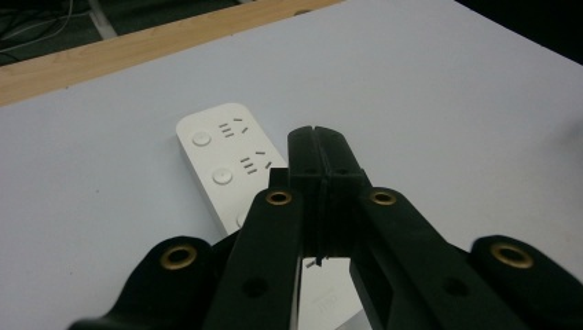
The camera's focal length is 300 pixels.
**From the camera's point of view, is the surface at (578, 160) or the surface at (57, 191) farther away?**
The surface at (578, 160).

**What distance is the strip at (227, 158) from the camera at? No need to be exact. Write numbers in words.**
Two hundred forty millimetres.

**what is distance of the surface at (114, 48) to the camera
No need to be exact. Write numbers in words.**
Three hundred eighty-six millimetres.

